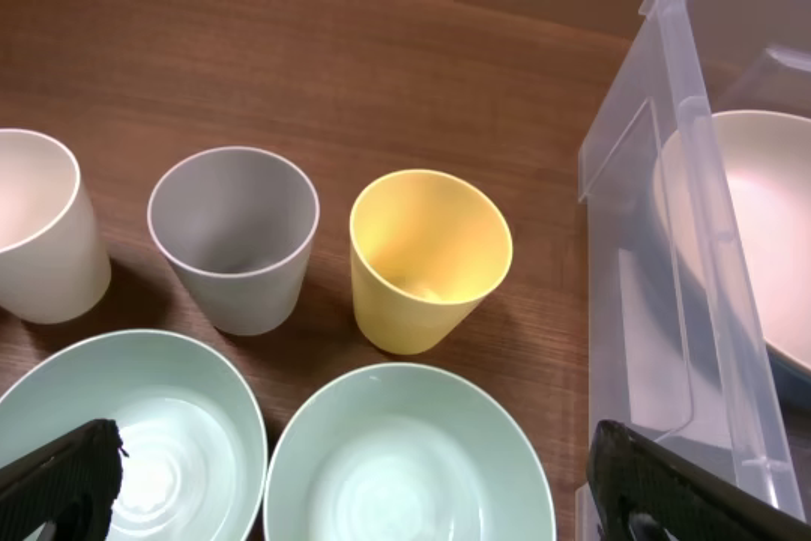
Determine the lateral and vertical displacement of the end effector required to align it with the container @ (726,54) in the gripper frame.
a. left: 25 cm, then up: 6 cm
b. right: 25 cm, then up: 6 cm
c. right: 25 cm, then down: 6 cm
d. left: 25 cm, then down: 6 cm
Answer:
b.
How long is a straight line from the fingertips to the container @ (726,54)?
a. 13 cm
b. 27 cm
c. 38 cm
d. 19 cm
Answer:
c.
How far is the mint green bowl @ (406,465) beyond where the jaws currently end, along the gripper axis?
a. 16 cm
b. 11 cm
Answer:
b.
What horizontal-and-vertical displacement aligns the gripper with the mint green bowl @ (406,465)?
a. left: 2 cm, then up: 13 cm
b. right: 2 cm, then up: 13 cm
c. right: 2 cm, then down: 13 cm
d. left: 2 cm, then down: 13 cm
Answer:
c.
